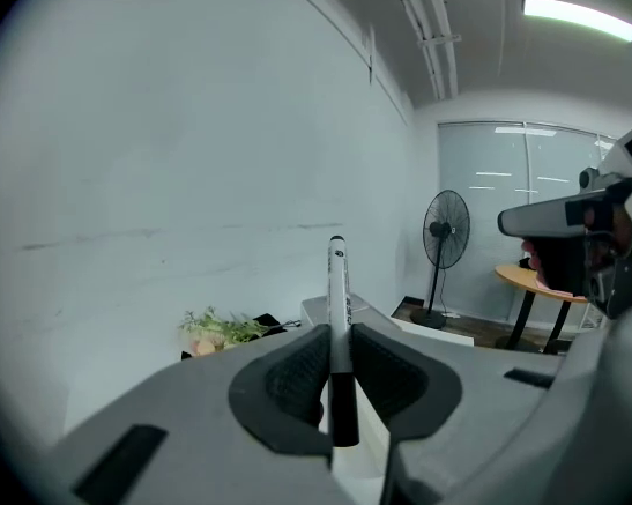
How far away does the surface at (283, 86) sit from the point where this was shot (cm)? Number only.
44.5
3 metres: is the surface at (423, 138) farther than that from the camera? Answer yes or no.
no
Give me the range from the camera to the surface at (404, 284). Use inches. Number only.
85.9
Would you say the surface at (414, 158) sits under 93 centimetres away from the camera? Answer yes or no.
no
